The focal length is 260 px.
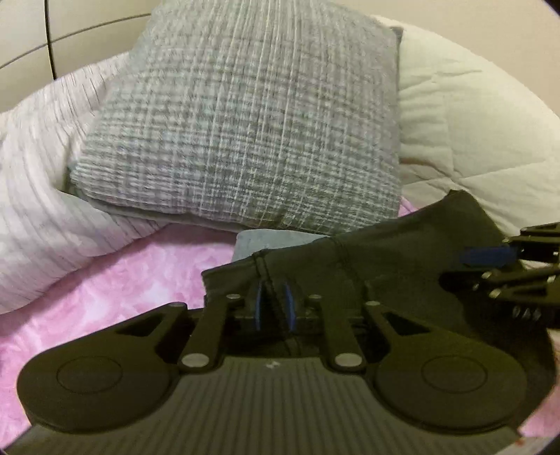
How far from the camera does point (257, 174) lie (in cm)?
23.1

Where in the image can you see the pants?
[385, 259]

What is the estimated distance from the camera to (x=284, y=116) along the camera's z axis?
0.231m

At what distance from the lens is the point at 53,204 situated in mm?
188

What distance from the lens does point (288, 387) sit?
5.0 cm

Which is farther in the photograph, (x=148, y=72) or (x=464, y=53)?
(x=464, y=53)

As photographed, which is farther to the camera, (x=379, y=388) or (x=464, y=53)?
(x=464, y=53)

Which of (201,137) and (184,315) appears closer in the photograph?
(184,315)

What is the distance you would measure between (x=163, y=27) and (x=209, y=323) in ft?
0.973

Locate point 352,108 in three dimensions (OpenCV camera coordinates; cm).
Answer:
(8.6, -12.3, 25.2)

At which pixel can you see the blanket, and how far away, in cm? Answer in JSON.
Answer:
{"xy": [116, 280], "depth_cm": 24.4}

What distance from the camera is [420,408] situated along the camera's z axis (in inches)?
1.45

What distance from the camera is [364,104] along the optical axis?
0.855 feet

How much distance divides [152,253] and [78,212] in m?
0.101

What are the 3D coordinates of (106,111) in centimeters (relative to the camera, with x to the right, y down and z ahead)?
(-16.8, -11.0, 20.1)

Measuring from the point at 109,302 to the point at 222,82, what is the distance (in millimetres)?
253

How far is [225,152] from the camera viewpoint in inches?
8.77

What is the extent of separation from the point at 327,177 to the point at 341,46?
17.3 cm

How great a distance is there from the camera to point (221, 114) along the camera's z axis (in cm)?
21.8
